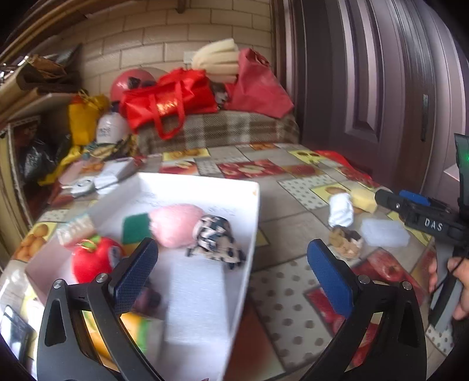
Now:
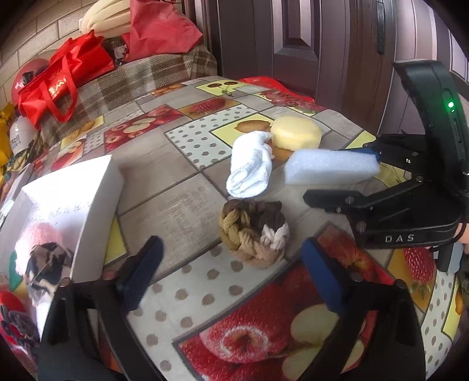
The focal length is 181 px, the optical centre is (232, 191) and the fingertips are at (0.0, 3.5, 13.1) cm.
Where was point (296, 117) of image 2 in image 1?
[363, 189]
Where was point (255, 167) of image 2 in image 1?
[346, 211]
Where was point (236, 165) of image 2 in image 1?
[335, 209]
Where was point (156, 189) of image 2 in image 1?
[282, 214]
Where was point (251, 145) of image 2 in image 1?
[344, 200]
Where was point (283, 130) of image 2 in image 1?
[357, 195]
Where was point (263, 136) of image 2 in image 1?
[349, 197]
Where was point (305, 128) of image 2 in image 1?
[370, 196]
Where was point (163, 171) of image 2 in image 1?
[284, 205]
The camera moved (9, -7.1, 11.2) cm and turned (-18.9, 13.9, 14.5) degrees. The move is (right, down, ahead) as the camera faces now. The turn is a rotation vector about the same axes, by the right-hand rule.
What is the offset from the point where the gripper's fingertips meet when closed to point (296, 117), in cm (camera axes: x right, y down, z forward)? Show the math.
In image 1: (363, 189)
Lens distortion: too large to triangulate
Depth by eye ≈ 22.5 cm
Right of the camera ≈ 8.9 cm
Down from the camera ≈ -10.2 cm
From the fingertips = (right, down, depth) - fingertips = (8.9, -10.2, 22.5) - (0.0, 3.5, 13.1) = (8.9, -13.7, 9.4) cm
Between the fingers? no
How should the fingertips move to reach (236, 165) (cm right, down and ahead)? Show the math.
In image 1: (335, 209)
Lens distortion: too large to triangulate
Depth by eye ≈ 15.3 cm
Right of the camera = (x - centre x) × depth / focal length = (236 - 232) × 15.3 / 181 = 0.3 cm
Down from the camera = (y - centre y) × depth / focal length = (165 - 191) × 15.3 / 181 = -2.2 cm
From the fingertips = (right, down, depth) - fingertips = (0.3, -2.2, 15.3) - (0.0, 3.5, 13.1) = (0.3, -5.7, 2.2) cm
Between the fingers? no
